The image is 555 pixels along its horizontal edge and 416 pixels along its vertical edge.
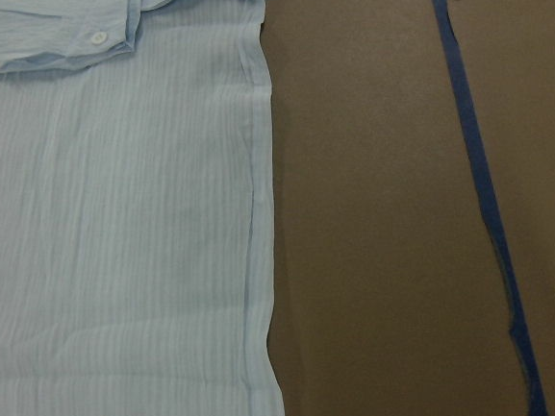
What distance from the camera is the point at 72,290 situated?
27.9cm

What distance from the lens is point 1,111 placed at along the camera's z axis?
1.105 ft

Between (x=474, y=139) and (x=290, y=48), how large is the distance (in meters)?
0.138

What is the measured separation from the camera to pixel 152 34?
338 mm

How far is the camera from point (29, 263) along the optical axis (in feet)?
0.954

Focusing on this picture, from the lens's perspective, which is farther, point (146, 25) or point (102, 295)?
point (146, 25)

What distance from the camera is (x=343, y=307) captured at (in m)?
0.250

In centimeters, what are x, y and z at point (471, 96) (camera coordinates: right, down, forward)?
(12.1, -6.9, 28.0)

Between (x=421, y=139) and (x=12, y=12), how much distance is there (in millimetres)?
344

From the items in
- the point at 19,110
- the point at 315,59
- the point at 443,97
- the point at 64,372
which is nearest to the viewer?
the point at 64,372

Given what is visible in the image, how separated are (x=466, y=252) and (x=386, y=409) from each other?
96 mm

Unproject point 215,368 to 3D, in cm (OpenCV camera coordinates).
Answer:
(-3.5, 9.0, 24.8)

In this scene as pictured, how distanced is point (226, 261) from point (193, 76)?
14.0 centimetres

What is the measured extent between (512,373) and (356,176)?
0.134 meters

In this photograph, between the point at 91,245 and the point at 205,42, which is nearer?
the point at 91,245

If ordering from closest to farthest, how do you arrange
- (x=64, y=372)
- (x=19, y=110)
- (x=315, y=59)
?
1. (x=64, y=372)
2. (x=315, y=59)
3. (x=19, y=110)

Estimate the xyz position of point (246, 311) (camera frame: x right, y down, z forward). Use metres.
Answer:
(-0.018, 0.060, 0.256)

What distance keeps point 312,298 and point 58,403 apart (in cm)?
16.1

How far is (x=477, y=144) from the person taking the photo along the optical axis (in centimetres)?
26.9

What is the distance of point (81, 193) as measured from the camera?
0.989 feet

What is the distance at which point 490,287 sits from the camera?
24.1cm

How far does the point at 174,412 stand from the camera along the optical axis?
24.5 centimetres

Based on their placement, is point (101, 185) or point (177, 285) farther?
point (101, 185)
